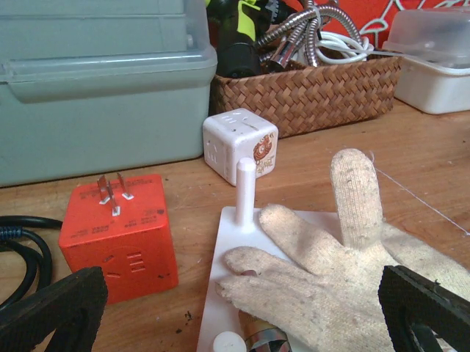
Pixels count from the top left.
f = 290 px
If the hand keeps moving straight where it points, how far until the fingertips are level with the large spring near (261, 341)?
0.6 inches
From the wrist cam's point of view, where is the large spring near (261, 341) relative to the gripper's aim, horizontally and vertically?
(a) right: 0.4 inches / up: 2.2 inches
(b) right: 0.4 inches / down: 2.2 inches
b
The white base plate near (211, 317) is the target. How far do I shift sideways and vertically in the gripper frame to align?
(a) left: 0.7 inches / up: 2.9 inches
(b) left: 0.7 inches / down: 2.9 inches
b
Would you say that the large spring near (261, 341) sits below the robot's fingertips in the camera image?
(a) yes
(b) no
a
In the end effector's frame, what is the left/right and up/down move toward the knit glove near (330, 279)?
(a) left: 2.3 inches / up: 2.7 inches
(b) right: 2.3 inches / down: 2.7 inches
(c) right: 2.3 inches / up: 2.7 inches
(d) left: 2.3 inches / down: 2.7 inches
b
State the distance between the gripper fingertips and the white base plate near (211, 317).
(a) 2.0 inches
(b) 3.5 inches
b
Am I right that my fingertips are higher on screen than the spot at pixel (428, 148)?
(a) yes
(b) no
b
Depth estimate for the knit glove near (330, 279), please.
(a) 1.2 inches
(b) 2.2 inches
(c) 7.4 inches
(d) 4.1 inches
c
